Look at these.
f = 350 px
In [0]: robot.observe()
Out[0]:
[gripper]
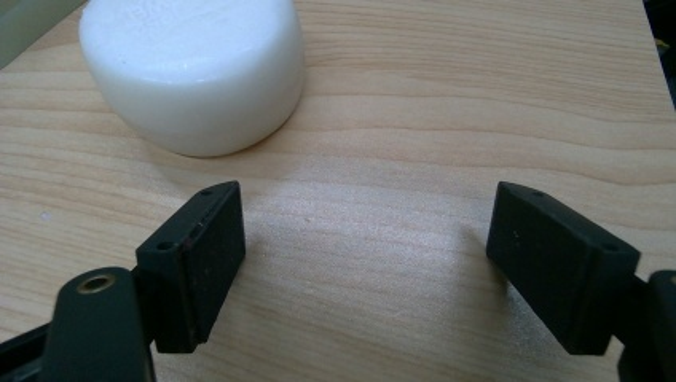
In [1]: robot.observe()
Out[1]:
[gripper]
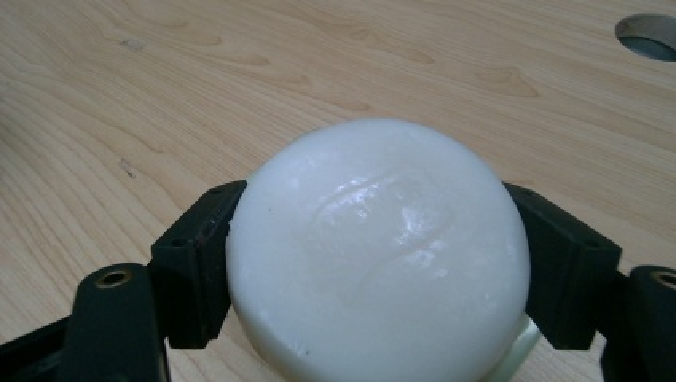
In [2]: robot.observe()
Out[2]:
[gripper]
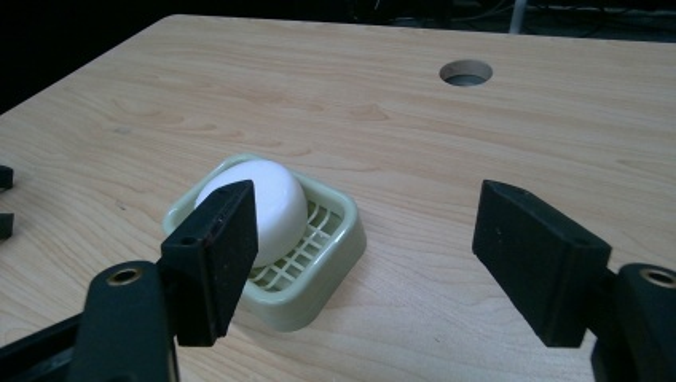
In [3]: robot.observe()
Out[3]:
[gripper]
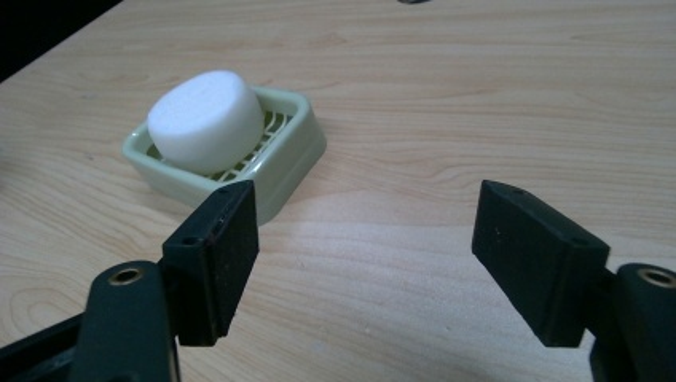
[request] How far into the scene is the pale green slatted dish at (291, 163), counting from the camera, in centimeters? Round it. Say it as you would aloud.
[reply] Twenty centimetres
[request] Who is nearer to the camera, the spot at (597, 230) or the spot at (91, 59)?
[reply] The spot at (597, 230)
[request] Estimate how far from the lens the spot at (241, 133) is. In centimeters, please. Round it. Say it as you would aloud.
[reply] Twenty centimetres
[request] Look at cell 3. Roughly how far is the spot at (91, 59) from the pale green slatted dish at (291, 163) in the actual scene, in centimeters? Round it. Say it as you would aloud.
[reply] Forty-two centimetres
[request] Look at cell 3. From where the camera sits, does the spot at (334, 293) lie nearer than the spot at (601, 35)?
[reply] Yes
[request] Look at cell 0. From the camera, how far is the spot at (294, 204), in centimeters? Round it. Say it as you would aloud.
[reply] Eleven centimetres
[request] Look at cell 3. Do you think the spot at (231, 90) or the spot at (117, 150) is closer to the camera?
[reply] The spot at (231, 90)
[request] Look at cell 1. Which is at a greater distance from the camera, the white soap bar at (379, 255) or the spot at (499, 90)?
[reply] The spot at (499, 90)
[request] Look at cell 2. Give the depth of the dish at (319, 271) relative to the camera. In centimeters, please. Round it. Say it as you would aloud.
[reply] Nineteen centimetres
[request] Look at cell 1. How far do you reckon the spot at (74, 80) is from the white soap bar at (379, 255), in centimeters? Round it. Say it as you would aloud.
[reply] Twenty-nine centimetres
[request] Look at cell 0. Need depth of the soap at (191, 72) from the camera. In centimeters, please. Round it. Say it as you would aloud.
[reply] Nine centimetres
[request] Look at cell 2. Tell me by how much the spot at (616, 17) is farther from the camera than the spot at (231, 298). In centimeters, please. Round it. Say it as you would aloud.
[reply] One hundred thirty-five centimetres
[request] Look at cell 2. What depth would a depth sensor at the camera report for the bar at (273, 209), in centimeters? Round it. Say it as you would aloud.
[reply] Nineteen centimetres
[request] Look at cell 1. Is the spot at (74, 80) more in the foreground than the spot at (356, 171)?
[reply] No
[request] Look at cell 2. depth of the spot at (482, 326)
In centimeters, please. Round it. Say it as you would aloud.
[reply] Eighteen centimetres
